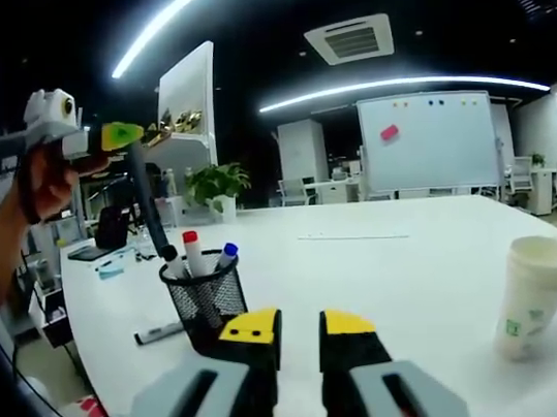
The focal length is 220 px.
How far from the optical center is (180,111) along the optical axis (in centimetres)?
148.1

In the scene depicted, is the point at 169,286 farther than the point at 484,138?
No

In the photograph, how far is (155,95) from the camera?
2946 mm

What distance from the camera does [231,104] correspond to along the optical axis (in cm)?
399.1

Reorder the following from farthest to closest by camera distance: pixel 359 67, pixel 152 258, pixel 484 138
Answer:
pixel 359 67 → pixel 484 138 → pixel 152 258

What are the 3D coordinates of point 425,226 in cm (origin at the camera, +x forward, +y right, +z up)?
(48.5, 39.0, -5.0)

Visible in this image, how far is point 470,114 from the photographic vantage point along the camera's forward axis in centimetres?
79.9

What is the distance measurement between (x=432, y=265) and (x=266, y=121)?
19.489 ft

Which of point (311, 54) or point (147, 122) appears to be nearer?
point (311, 54)

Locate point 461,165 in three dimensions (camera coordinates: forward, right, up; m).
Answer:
(0.907, 1.044, 0.251)

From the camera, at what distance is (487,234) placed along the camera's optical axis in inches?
12.40

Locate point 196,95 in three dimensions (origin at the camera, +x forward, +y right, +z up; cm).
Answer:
(136.4, -62.1, 82.0)

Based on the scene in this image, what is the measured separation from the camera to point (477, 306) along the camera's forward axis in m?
0.152

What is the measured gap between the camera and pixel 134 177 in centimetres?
19.1

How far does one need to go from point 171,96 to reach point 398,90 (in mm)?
4461

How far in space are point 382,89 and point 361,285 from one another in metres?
4.953

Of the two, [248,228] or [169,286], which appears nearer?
[169,286]

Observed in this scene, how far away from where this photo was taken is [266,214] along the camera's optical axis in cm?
117.5

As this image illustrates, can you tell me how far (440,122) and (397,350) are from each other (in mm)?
1302

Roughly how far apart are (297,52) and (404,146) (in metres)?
2.298

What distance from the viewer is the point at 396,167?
1.143 metres

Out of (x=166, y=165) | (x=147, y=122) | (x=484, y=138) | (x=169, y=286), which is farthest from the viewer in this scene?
(x=147, y=122)

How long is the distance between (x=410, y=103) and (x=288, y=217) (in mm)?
990
